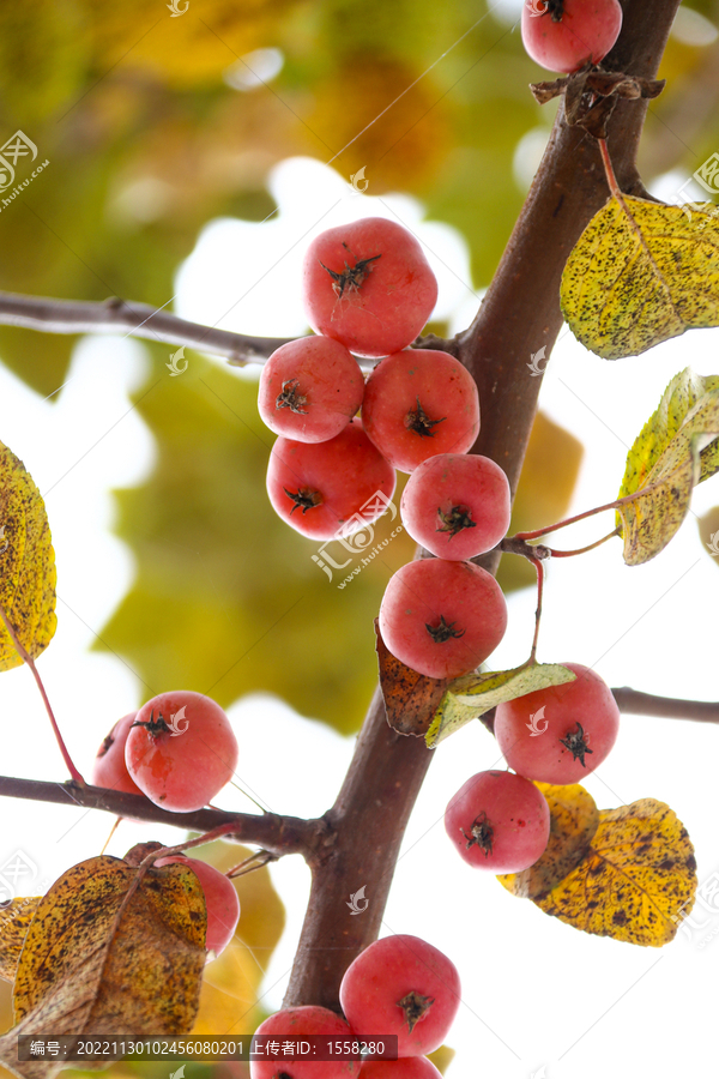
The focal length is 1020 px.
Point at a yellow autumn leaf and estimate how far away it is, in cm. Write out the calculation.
Pixel: (629, 878)
Opposite edges: (581, 928), (681, 823)
Size in pixels = √((681 - 581)² + (928 - 823)²) = 145 px
Actual size ≈ 2.5 cm
Depth = focal length × actual size / size in pixels = 1020 × 2.5 / 145 = 17.6 cm
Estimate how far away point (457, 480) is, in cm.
14.3
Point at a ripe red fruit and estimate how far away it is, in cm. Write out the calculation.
Pixel: (368, 287)
Opposite edges: (326, 231), (411, 342)
Size in pixels = √((411 - 326)² + (342 - 231)²) = 140 px
Actual size ≈ 2.2 cm
Depth = focal length × actual size / size in pixels = 1020 × 2.2 / 140 = 16.0 cm
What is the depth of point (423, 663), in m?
0.146
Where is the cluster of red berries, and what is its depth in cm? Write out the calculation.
Pixel: (388, 438)
Opposite edges: (327, 233), (457, 675)
Size in pixels = √((457 - 327)² + (675 - 233)²) = 461 px
Actual size ≈ 7.0 cm
Depth = focal length × actual size / size in pixels = 1020 × 7.0 / 461 = 15.5 cm
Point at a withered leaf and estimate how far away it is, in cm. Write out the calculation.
Pixel: (406, 692)
Opposite edges: (375, 619), (427, 730)
Size in pixels = √((427 - 375)² + (730 - 619)²) = 123 px
Actual size ≈ 1.8 cm
Depth = focal length × actual size / size in pixels = 1020 × 1.8 / 123 = 14.9 cm
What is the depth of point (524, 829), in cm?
15.5
